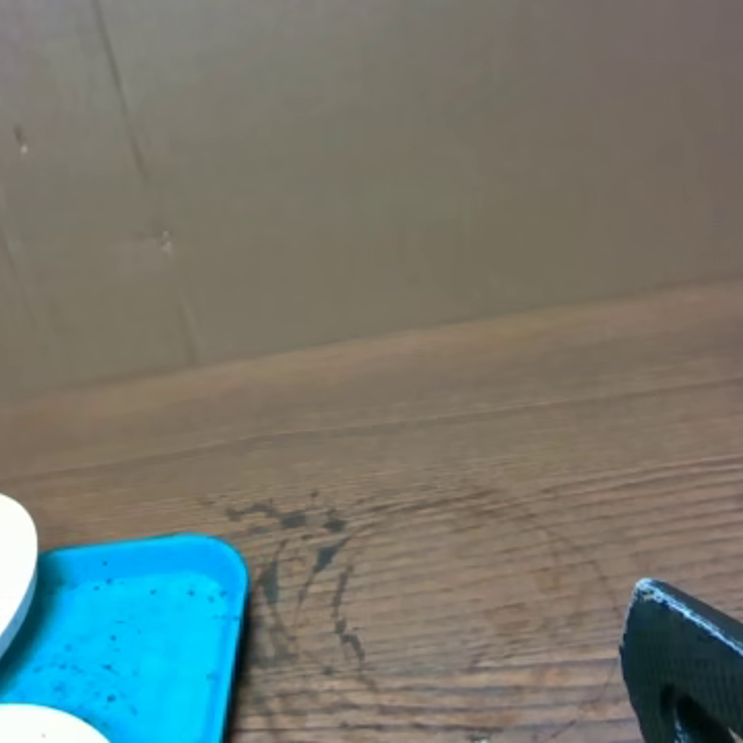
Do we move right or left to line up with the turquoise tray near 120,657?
left
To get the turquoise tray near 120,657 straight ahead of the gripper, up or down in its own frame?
down
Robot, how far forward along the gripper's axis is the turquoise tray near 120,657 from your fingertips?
0.173 m
